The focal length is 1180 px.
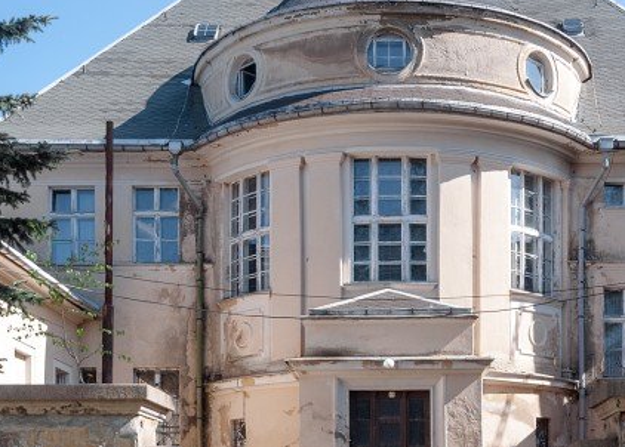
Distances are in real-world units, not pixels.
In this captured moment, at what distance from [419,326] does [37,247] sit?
7.37 meters

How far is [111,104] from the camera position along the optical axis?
76.4 ft

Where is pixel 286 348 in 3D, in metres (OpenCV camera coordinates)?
(-0.41, 2.01, 18.90)

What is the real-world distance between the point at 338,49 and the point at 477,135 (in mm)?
2634

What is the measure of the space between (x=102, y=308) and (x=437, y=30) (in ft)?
25.3

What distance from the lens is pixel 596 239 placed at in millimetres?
20774

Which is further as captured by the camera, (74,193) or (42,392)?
(74,193)

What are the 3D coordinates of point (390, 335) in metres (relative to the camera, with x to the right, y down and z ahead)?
(1.21, 1.73, 18.21)

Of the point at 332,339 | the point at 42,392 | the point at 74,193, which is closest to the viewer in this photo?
the point at 42,392

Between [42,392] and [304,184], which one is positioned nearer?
[42,392]

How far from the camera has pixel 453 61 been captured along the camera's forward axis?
1901 centimetres

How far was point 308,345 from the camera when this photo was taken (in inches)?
722

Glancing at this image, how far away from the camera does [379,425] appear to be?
59.8 ft

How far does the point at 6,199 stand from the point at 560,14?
1792 cm

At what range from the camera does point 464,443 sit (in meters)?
17.8

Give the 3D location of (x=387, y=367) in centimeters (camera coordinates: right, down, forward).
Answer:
(115, 221, 1798)

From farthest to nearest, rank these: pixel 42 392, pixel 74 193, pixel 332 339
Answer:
pixel 74 193 → pixel 332 339 → pixel 42 392

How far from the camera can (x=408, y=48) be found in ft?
62.5

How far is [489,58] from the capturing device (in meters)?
19.3

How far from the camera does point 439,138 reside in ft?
61.3

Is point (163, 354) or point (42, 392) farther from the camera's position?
point (163, 354)

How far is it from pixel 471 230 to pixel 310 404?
12.4 ft

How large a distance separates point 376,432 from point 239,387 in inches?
105
